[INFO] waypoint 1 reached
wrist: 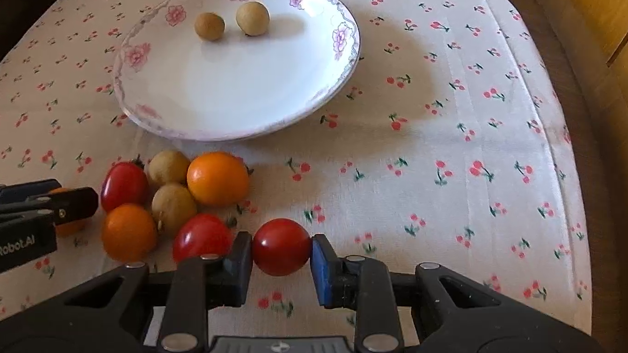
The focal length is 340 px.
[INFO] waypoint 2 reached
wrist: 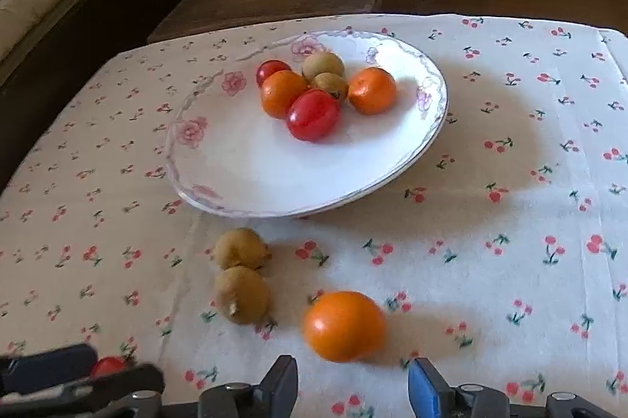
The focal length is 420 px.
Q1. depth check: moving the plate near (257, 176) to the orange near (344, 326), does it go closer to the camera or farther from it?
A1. Closer

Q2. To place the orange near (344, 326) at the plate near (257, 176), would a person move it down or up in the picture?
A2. Up

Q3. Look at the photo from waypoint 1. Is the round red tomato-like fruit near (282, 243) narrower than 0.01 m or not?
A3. No

